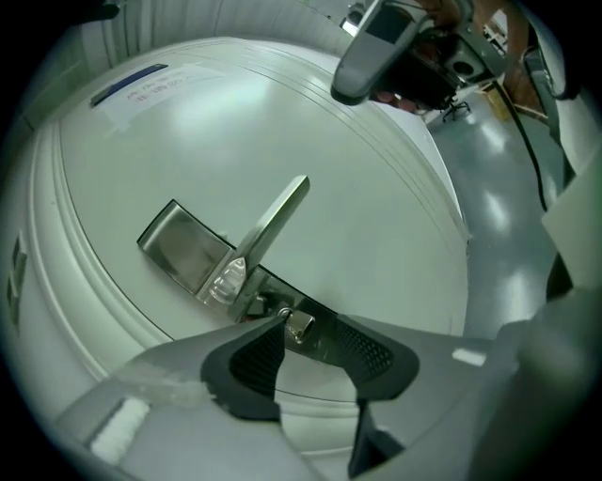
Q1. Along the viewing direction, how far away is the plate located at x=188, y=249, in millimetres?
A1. 126 millimetres.

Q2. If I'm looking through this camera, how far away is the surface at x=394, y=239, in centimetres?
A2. 25.4 centimetres.

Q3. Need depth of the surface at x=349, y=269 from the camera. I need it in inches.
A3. 7.9 inches.

